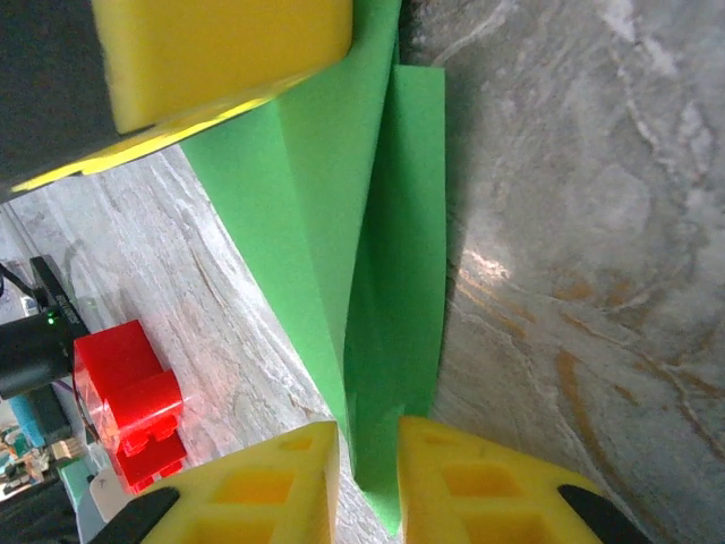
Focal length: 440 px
| the thin bright green paper sheet at (x=346, y=263) in-plane gripper correction | 5 millimeters to the left and 34 millimeters up |
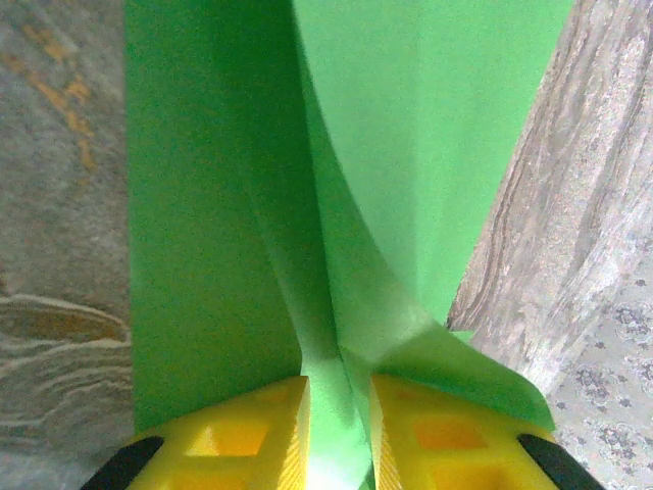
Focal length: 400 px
| the green sheet at (x=320, y=145) in-plane gripper correction | 3 millimeters to the left and 58 millimeters up |
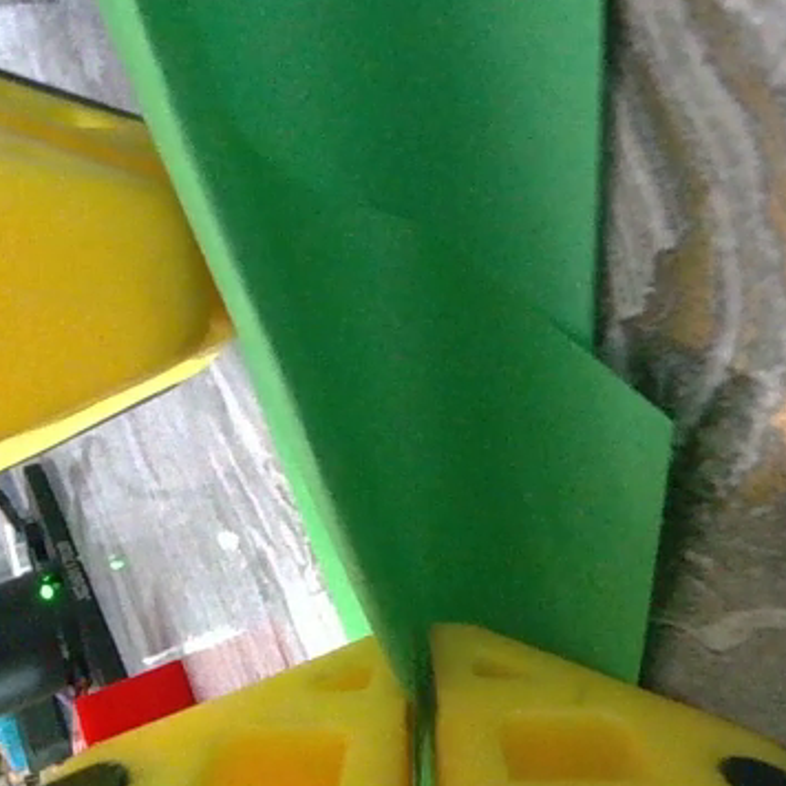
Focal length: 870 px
| the thin bright green paper sheet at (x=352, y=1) in-plane gripper correction | 6 millimeters to the left and 67 millimeters up |
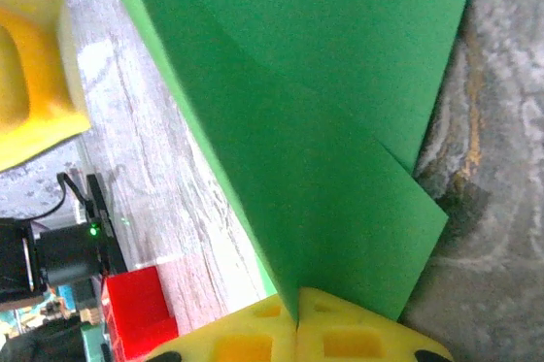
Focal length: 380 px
| the thin bright green paper sheet at (x=300, y=47) in-plane gripper correction | 0 millimeters to the right and 62 millimeters up |
